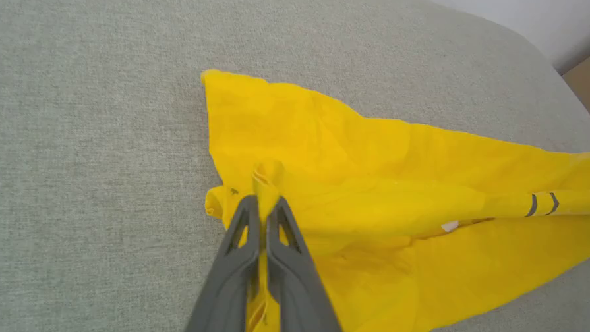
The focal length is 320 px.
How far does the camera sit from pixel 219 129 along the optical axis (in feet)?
0.624

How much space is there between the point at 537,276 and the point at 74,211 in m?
0.344

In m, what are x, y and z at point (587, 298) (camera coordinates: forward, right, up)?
(0.331, 0.289, -0.132)

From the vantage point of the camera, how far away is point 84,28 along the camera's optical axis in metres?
0.213

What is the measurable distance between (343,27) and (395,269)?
0.236 m

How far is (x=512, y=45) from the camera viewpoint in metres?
0.507

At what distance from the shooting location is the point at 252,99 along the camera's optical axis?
0.192 meters

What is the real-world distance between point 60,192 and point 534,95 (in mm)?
531

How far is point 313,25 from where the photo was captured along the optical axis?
309mm

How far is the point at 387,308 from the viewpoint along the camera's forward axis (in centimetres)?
19.4

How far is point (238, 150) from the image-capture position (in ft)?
0.636

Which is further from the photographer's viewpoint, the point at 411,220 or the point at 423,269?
the point at 423,269

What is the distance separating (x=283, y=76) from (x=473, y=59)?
28.5 cm

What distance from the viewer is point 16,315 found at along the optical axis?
13.6 cm

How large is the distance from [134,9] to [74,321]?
0.217 metres

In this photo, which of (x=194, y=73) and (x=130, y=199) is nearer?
(x=130, y=199)

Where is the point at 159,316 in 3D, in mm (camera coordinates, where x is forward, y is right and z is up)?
(162, -68, -76)

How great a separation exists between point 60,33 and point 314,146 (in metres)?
0.186

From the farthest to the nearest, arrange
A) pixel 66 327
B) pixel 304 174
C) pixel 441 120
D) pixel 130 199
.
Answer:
pixel 441 120 > pixel 304 174 > pixel 130 199 > pixel 66 327

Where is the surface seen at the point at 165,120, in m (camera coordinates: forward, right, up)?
(0.200, -0.082, 0.028)

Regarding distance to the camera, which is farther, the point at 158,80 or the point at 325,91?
the point at 325,91

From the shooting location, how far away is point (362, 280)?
194mm

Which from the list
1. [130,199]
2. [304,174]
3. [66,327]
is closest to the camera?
[66,327]
